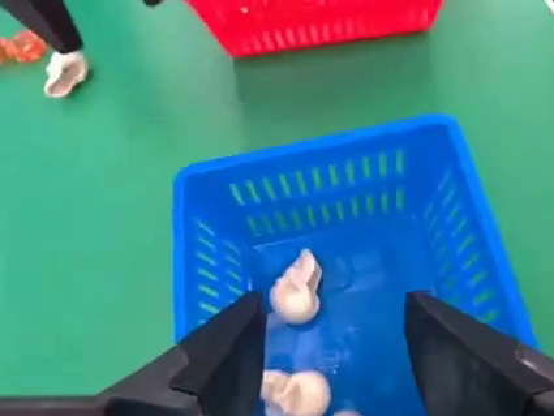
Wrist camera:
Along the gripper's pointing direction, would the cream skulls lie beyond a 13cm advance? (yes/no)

No

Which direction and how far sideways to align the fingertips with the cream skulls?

1.1cm left

